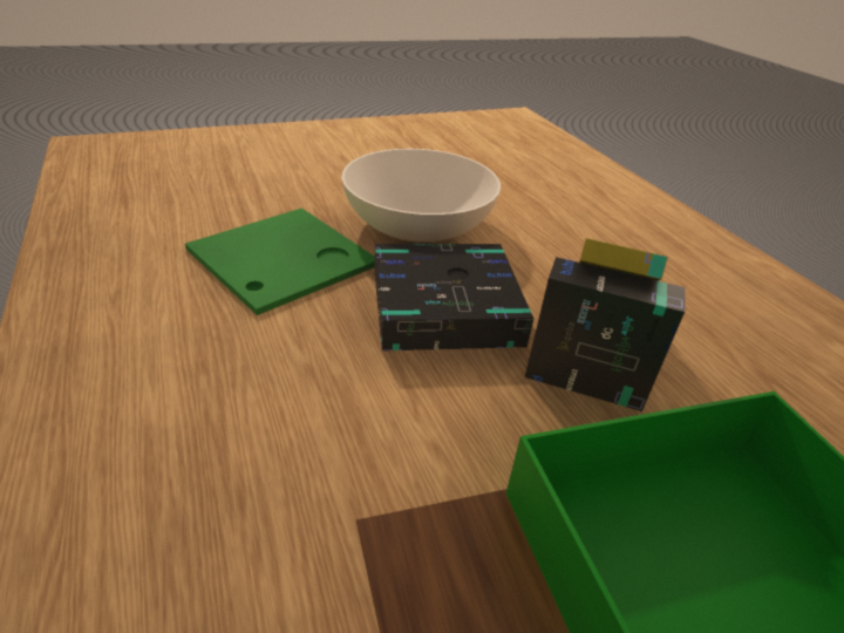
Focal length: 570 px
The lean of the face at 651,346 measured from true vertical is 0°.
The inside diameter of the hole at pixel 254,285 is 0.02 m.
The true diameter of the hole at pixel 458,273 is 0.02 m.
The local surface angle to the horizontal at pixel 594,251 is 52°.
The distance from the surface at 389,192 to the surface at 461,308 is 0.30 m.
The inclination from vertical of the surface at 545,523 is 0°.
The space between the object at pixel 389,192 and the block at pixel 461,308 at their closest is 0.02 m.
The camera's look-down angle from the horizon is 37°.
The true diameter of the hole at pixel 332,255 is 0.04 m.
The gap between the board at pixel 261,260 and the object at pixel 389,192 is 0.03 m.
